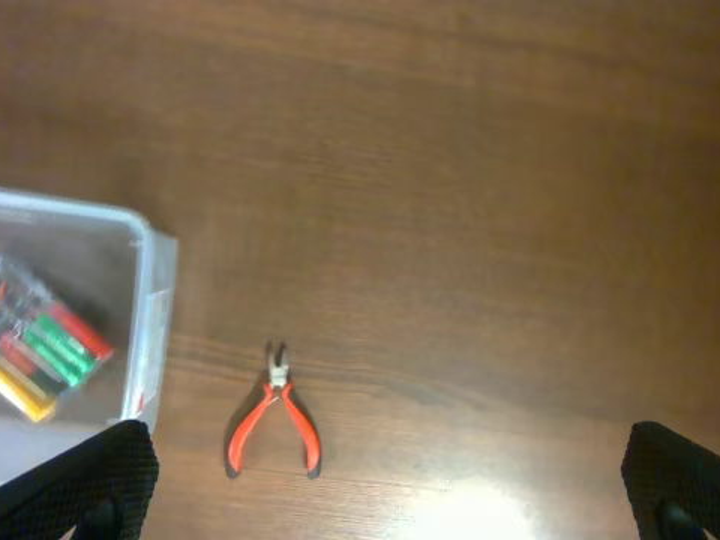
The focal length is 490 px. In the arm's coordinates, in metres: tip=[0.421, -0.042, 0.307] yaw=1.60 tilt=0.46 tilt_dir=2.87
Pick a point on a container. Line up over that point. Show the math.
Container: at (89, 246)
Going straight down, the gripper lands at: (334, 312)
Error right in the image ≈ -0.194 m
Error up in the image ≈ 0.053 m
Image right, in the arm's axes = (cos(yaw), sin(yaw)) = (cos(1.60), sin(1.60)) = (-0.029, 1.000)
Image up, in the arm's axes = (-sin(yaw), cos(yaw)) = (-1.000, -0.029)
Move = error right · image right + error up · image up = -0.194 · (-0.029, 1.000) + 0.053 · (-1.000, -0.029) = (-0.047, -0.196) m
Target = tip + move = (0.421, -0.042) + (-0.047, -0.196) = (0.374, -0.238) m
Distance to move = √((-0.047)² + (-0.196)²) = 0.202 m
Lined up to begin with (within 0.02 m)? 0.202 ≥ 0.02, so no
